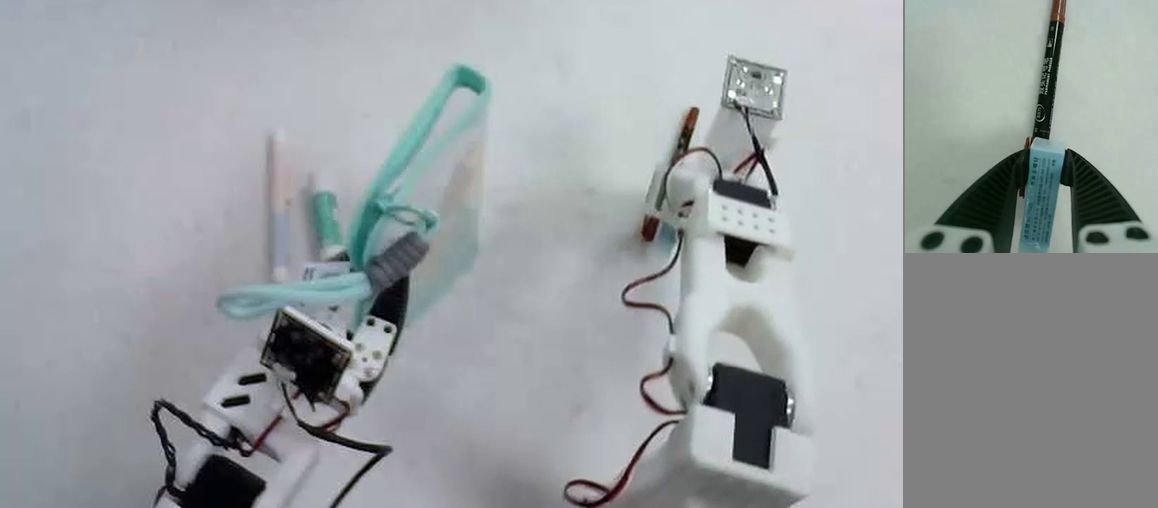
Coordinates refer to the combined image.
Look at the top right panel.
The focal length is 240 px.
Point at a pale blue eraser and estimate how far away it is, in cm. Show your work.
Location: (1040, 198)
Edges: (1026, 196), (1056, 200)
Apparent size = sqrt((1056 - 1026)^2 + (200 - 196)^2) = 30 px
True size ≈ 1.7 cm
Depth = focal length * true size / apparent size = 240 * 1.7 / 30 = 13.6 cm
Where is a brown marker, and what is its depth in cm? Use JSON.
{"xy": [1049, 80], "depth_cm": 16.1}
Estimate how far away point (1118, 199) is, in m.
0.096
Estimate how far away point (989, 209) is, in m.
0.091
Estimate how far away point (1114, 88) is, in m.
0.170
